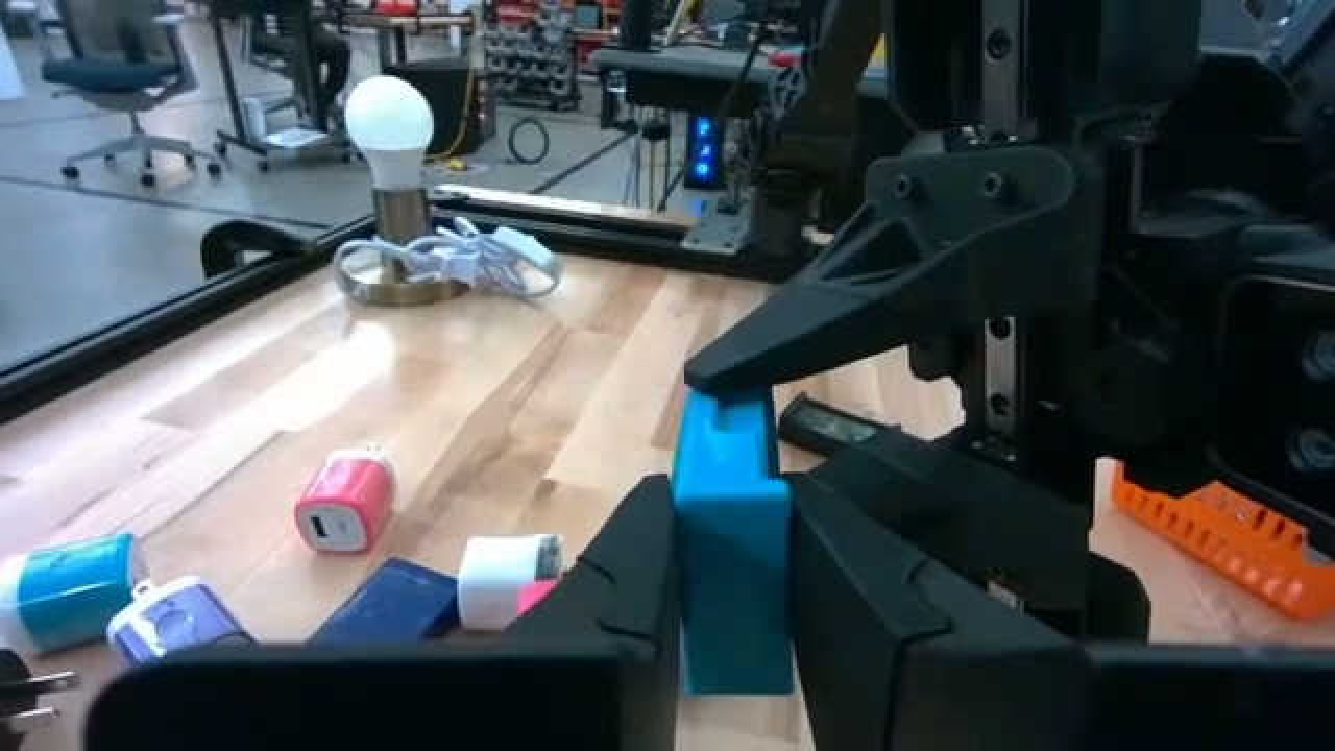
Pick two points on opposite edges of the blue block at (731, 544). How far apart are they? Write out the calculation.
True size ≈ 4.6 cm
Endpoints: (730, 398), (734, 693)
Apparent size = √((734 − 730)² + (693 − 398)²) = 295 px
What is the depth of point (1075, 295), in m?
0.123
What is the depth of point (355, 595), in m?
0.237
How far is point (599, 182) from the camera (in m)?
3.722
